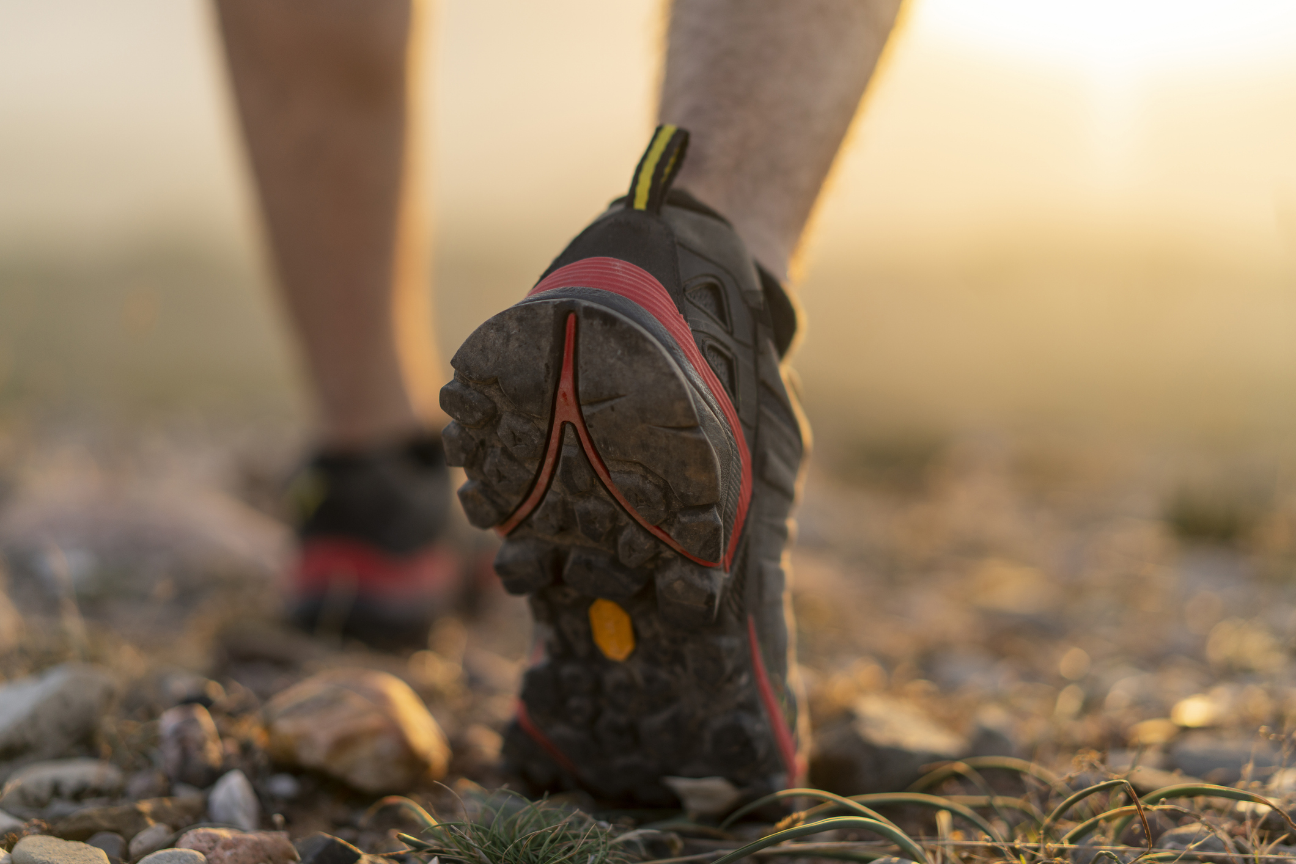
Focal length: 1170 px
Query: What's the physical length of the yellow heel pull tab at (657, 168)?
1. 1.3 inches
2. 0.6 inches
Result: 1.
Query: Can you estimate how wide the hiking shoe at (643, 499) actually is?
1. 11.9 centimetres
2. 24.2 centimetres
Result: 1.
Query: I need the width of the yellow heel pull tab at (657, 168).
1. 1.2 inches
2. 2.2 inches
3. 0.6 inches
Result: 3.
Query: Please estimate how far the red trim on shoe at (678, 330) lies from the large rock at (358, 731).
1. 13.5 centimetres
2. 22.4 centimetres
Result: 2.
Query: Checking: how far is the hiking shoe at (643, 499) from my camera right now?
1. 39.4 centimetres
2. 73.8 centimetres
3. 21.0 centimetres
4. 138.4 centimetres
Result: 1.
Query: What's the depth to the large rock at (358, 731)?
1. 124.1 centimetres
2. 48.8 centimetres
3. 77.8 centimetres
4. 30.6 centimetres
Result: 2.
